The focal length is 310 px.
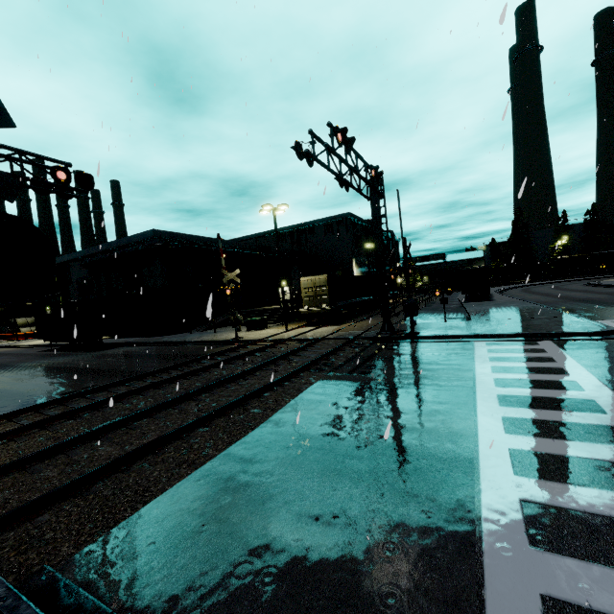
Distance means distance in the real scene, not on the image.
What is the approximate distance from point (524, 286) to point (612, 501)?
217 ft

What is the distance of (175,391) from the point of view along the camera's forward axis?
1098 cm

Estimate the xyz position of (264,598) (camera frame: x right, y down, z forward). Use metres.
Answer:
(-0.44, 2.98, 3.14)

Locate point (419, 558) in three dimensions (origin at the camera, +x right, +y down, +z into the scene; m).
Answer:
(1.25, 2.80, 3.41)

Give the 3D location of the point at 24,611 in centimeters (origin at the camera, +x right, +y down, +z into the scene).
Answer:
(-272, 293, 296)

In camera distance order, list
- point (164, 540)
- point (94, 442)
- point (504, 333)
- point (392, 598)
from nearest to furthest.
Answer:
1. point (392, 598)
2. point (164, 540)
3. point (94, 442)
4. point (504, 333)

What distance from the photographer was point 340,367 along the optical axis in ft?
39.7

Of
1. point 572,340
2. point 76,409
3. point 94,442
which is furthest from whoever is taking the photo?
point 572,340

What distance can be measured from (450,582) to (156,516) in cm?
396

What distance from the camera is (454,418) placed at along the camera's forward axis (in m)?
6.71

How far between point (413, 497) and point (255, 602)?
7.96ft

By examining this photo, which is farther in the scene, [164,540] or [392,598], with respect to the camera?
[164,540]

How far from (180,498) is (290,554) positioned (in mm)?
2230

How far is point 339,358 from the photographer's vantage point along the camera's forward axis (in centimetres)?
1348

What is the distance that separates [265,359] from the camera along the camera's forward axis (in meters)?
15.3

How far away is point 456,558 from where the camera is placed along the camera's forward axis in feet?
11.0

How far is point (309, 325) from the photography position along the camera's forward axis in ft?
86.1

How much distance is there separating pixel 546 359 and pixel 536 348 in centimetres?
172

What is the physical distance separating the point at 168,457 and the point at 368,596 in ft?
14.7

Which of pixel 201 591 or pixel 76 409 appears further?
pixel 76 409

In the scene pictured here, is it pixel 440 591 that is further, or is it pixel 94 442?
pixel 94 442

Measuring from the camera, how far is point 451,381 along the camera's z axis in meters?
9.16

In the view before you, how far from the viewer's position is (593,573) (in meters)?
3.05
